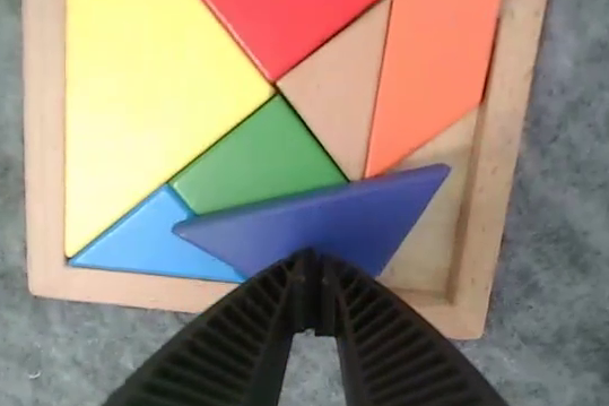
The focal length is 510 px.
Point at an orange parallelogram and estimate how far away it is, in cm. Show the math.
Location: (438, 51)
Endpoints: (386, 34), (490, 55)
Apparent size = √((490 - 386)² + (55 - 34)²) = 106 px
Real size ≈ 2.6 cm
Distance = focal length × real size / apparent size = 510 × 2.6 / 106 = 12.5 cm
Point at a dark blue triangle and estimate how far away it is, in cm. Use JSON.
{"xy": [321, 222], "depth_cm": 12.6}
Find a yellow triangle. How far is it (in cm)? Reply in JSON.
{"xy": [140, 85], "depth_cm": 12.6}
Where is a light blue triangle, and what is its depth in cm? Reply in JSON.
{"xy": [140, 243], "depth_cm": 13.4}
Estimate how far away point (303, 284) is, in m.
0.11
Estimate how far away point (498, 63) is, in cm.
12.5
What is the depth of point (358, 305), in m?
0.11
